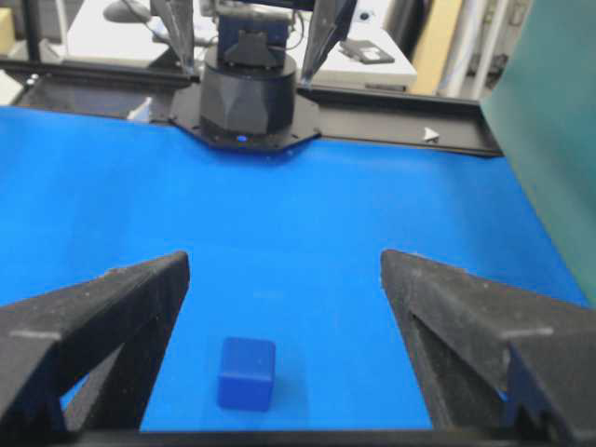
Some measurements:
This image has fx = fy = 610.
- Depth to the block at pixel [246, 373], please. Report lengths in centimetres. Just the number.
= 43.0
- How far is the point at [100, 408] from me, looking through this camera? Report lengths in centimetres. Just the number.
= 11.8
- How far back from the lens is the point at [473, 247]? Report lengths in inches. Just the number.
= 25.7
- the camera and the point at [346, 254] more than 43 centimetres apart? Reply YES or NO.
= YES
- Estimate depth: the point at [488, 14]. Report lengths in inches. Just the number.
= 91.5
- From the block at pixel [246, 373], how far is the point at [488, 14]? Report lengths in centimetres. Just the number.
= 225.2
